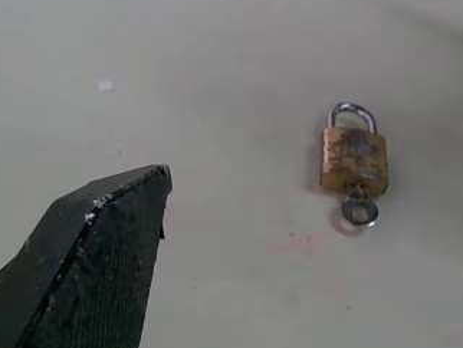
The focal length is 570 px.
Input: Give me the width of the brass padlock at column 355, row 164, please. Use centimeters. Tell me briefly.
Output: About 2.2 centimeters.
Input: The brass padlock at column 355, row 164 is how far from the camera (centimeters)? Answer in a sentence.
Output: It's 18.7 centimeters away.
